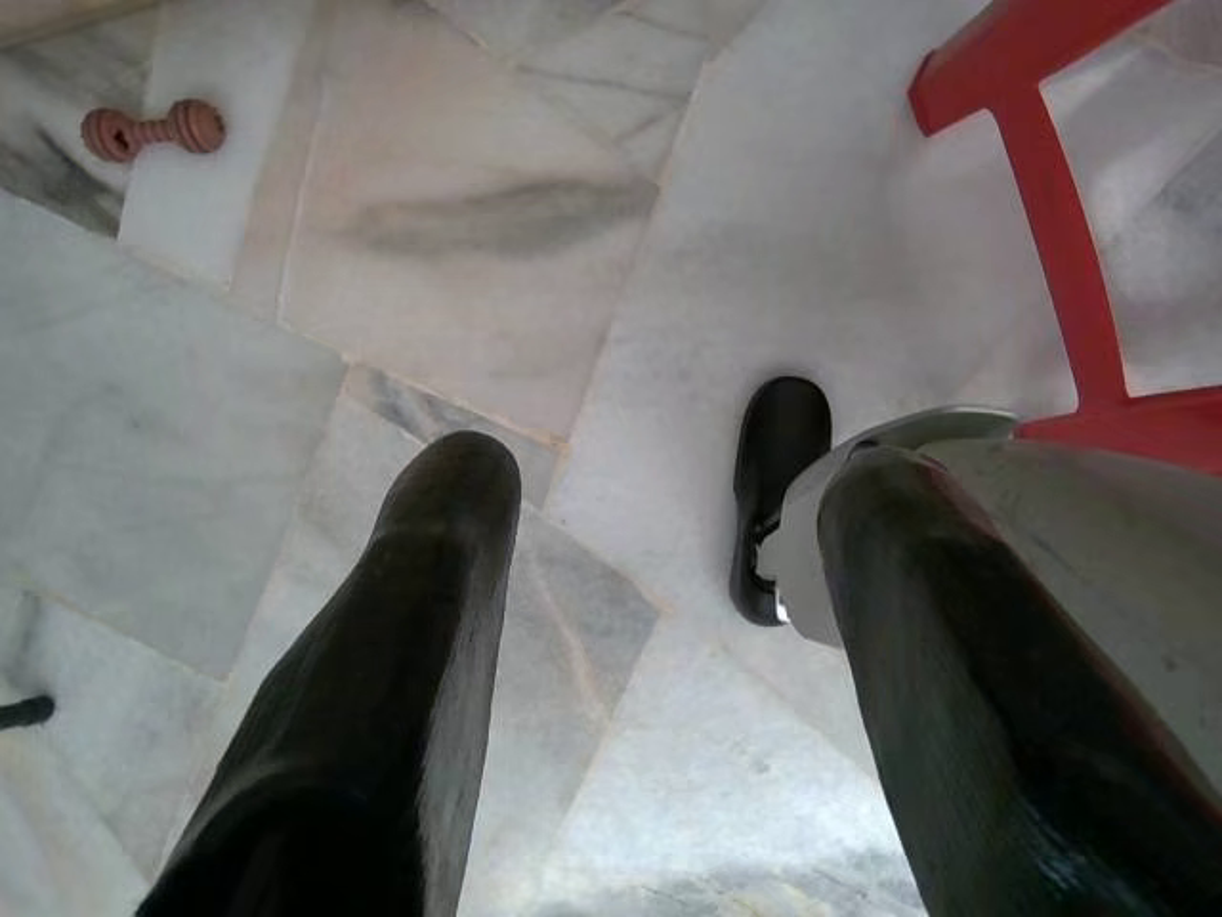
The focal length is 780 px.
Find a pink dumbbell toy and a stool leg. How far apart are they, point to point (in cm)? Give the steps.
Pink dumbbell toy: at (153, 128), depth ≈ 63.9 cm
Stool leg: at (1041, 172), depth ≈ 47.6 cm
Difference across the image ≈ 65.6 cm
Depth difference = 63.9 - 47.6 = 16.3 cm
Straight-line distance = √(difference across the image² + depth difference²) = √(65.6² + 16.3²) = 67.6 cm
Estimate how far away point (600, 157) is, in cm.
61.8
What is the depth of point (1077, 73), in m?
0.580
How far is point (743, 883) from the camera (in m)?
0.670
